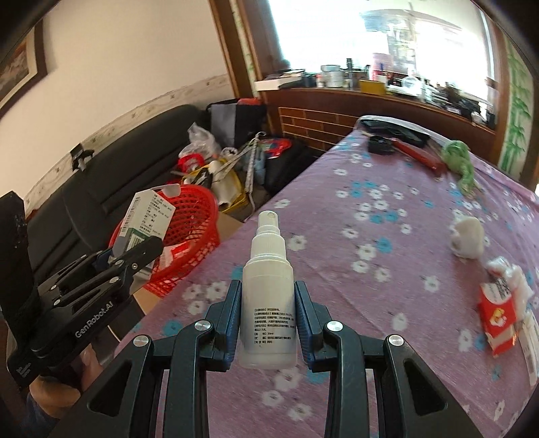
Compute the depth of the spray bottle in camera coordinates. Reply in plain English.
10.2 cm from the camera.
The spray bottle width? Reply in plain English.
It's about 2.8 cm across.
